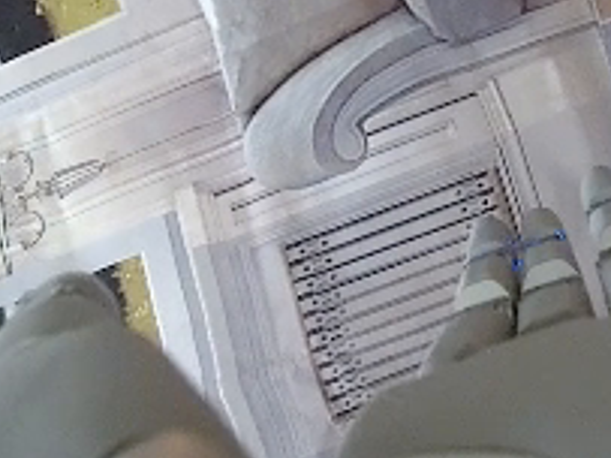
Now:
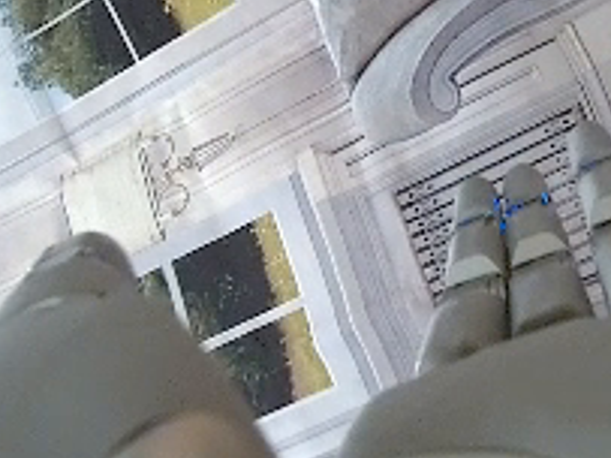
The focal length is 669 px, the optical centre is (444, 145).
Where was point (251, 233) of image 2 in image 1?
[113, 277]
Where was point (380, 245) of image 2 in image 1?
[262, 305]
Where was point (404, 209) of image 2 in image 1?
[293, 266]
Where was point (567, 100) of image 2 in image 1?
[482, 163]
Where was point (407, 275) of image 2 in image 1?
[290, 342]
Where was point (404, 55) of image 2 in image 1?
[308, 93]
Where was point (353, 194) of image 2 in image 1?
[237, 243]
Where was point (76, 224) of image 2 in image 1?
out of view
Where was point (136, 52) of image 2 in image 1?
out of view
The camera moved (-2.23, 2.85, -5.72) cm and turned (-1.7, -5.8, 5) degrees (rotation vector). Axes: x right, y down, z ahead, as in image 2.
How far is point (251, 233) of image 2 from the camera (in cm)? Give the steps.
Same point in image 1: (113, 277)
Lens distortion: small, but non-square pixels can throw off triangulation
Depth ≈ 64.3 cm
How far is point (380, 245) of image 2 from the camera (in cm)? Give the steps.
Same point in image 1: (262, 305)
Lens distortion: small, but non-square pixels can throw off triangulation
Depth ≈ 60.8 cm
